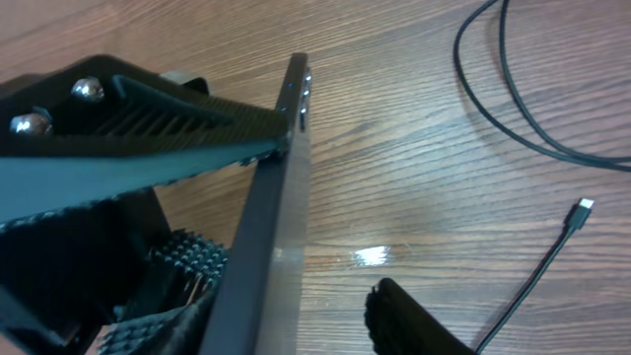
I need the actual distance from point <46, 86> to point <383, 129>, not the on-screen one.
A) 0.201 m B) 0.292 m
B)
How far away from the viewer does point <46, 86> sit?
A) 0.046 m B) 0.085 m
B)
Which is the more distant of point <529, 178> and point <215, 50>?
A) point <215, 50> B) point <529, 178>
A)
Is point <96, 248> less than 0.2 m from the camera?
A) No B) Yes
B)
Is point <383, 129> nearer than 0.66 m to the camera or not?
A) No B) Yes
B)
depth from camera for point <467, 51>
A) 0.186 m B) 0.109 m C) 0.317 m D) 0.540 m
C)
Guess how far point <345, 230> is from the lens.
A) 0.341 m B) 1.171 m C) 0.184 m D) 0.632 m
A)
